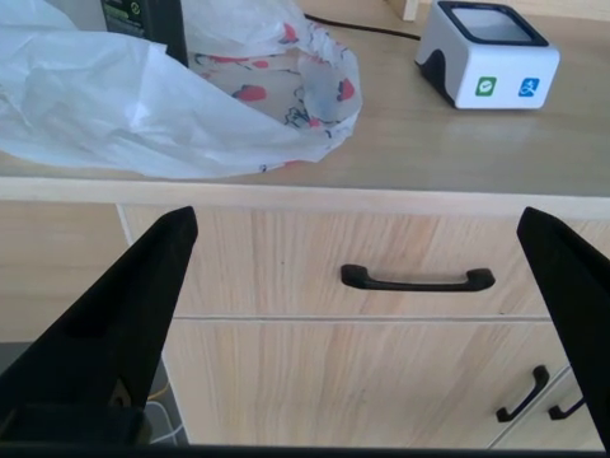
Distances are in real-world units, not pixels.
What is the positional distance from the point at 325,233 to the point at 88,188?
6.81 inches

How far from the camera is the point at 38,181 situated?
0.292 metres

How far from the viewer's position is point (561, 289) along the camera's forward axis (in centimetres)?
10.5

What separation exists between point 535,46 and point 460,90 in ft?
0.256

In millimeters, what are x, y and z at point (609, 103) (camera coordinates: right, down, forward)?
(317, -131, 411)

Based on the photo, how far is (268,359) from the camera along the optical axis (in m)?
0.452

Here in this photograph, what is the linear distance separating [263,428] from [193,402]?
110 mm

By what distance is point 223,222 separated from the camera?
32.3 centimetres

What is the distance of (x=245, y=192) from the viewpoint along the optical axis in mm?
296

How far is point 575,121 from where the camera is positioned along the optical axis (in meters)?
0.378

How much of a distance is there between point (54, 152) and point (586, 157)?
409 mm

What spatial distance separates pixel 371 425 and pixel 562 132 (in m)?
0.434

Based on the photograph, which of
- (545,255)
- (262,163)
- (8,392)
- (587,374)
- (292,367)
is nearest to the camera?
(8,392)

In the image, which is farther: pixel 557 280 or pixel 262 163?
pixel 262 163

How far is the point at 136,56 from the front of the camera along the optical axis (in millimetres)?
219

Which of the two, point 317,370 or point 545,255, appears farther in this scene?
point 317,370

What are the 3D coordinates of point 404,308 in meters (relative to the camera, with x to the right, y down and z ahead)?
(0.097, 0.076, 0.392)

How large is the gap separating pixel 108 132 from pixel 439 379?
428 mm

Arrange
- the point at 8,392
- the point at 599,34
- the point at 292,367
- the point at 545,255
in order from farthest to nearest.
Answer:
1. the point at 599,34
2. the point at 292,367
3. the point at 545,255
4. the point at 8,392

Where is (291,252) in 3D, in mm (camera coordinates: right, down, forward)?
(-10, 20, 345)

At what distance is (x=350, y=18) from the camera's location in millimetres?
548

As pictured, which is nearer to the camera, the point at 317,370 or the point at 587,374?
the point at 587,374

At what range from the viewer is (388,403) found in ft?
1.705
